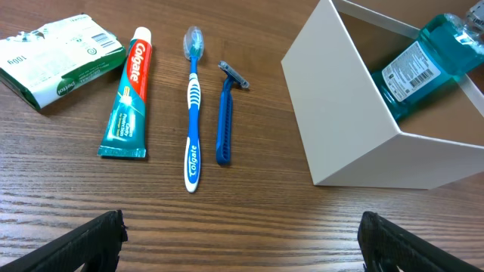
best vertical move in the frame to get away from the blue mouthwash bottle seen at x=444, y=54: down
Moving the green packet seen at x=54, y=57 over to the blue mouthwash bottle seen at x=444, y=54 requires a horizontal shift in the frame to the right.
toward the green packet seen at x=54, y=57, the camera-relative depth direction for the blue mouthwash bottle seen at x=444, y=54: closer
